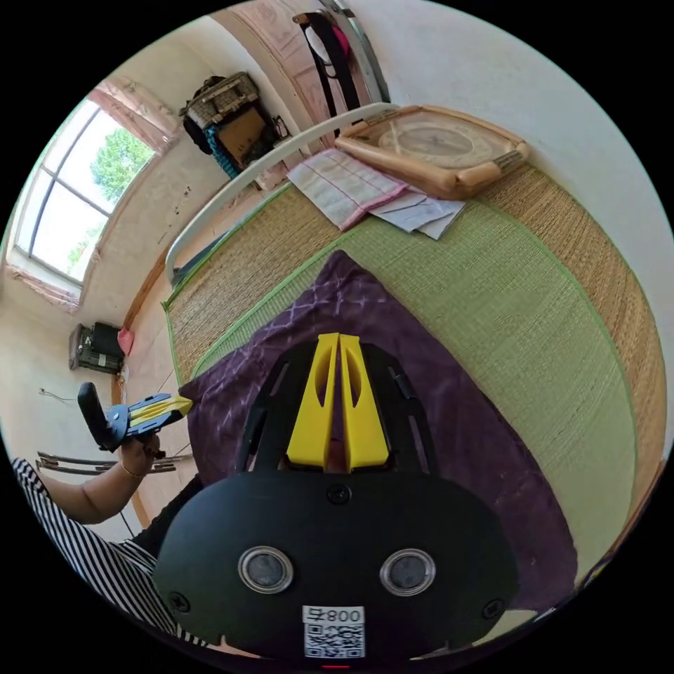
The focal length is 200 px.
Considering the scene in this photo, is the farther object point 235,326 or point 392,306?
point 235,326

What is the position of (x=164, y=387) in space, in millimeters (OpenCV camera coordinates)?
(-1484, 380, 1289)

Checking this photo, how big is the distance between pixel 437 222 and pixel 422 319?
0.169m

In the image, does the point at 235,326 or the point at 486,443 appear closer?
the point at 486,443

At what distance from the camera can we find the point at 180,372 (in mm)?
381

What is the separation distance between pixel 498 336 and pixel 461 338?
5.5cm

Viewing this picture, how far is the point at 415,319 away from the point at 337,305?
0.349ft

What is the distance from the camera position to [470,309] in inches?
8.86

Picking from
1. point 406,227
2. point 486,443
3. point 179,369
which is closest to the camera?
point 486,443

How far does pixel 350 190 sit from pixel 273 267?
21.7 centimetres

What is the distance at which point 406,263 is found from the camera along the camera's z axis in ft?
0.881

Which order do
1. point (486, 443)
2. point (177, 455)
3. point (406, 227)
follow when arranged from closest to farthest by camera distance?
point (486, 443) → point (406, 227) → point (177, 455)

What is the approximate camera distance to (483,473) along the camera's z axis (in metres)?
0.167

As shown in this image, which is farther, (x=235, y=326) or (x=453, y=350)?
(x=235, y=326)

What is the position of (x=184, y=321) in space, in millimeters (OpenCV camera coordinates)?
(-389, -59, 416)

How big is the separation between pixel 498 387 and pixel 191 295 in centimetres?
66.3

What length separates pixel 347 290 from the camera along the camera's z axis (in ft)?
0.876

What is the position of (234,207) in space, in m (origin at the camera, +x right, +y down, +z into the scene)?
(-1.061, -1.423, 1.591)

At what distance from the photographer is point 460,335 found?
0.736ft

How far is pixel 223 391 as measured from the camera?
301mm

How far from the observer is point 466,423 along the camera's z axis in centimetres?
19.2

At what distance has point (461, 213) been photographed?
9.91 inches

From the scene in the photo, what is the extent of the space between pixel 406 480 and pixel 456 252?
1.027 feet
